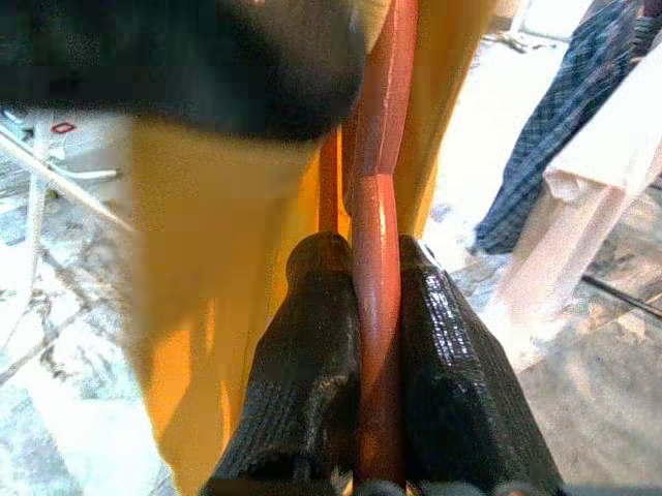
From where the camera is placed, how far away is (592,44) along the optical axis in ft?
1.770

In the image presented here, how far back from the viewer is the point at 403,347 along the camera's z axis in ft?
0.208

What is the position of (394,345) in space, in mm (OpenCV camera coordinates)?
(10, 16, 65)

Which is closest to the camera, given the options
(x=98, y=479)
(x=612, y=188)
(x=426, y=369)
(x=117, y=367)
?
(x=426, y=369)

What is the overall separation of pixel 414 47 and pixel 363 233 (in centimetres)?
3.3

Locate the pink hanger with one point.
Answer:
(378, 309)

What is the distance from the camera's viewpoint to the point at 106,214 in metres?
0.884

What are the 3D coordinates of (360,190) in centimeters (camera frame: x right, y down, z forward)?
(0.5, -1.0, 7.5)

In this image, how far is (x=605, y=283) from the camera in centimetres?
111.4

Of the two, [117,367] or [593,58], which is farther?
[117,367]

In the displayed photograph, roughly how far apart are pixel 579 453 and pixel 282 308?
0.958 metres

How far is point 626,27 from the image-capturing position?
51.2 centimetres

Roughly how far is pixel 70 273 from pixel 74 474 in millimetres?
504

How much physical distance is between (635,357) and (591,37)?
752 millimetres

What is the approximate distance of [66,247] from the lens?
43.57 inches

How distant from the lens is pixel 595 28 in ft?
1.779

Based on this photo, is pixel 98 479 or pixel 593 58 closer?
pixel 593 58

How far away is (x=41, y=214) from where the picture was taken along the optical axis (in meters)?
0.817
